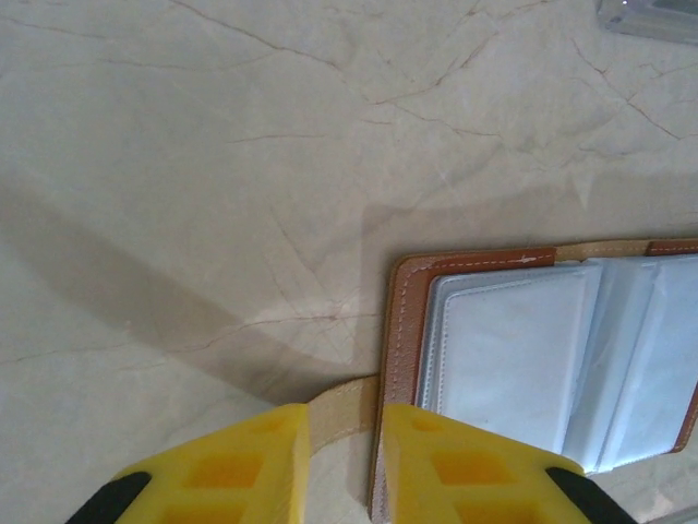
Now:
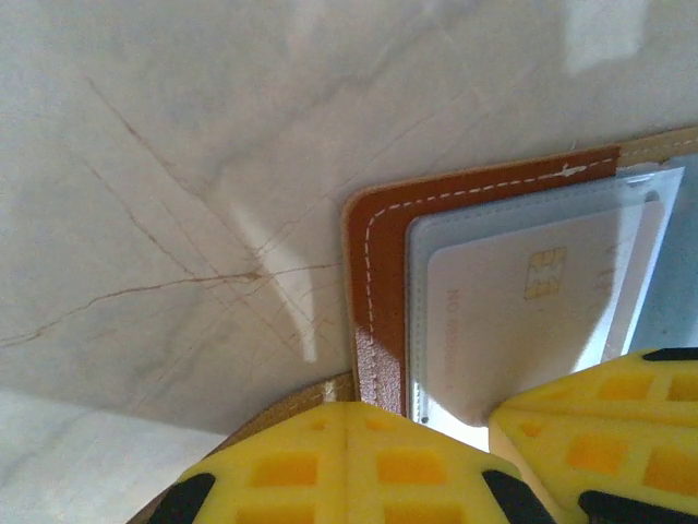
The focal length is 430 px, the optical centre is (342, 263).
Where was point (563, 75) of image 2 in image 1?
[518, 209]
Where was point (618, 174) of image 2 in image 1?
[555, 265]
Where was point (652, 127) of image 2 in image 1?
[575, 238]
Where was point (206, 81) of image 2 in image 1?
[326, 210]
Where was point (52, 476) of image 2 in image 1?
hidden
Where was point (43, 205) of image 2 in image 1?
[231, 271]
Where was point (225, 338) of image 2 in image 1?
[310, 357]
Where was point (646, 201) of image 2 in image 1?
[572, 284]
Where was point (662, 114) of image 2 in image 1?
[580, 231]
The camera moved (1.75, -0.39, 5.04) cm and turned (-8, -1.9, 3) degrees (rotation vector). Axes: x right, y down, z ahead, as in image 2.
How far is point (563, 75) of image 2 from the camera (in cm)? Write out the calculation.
In image 1: (518, 209)
Lens distortion: small
With the camera's turn undone = (518, 209) rotated by (8, 1.9, -3) degrees = (536, 135)
Shift in y = 135 - 75 = 60 px
Pixels from centre = 135 - 263 = -128 px
Depth = (focal length · move down - pixels from centre · move ahead) / shift = (430 · (-0.39) - (-128) · 5.04) / 60 = (-167.7 - (-645.12)) / 60 = 477.42 / 60 = 8.0 cm
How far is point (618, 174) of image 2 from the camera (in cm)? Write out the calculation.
In image 1: (555, 265)
Lens distortion: small
With the camera's turn undone = (555, 265) rotated by (8, 1.9, -3) degrees = (574, 192)
Shift in x = 574 - 618 = -44 px
Pixels from centre = 574 - 342 = 232 px
Depth = (focal length · move right - pixels from centre · move ahead) / shift = (430 · 1.75 - 232 · 5.04) / (-44) = (752.5 - 1169.28) / (-44) = -416.78 / (-44) = 9.5 cm
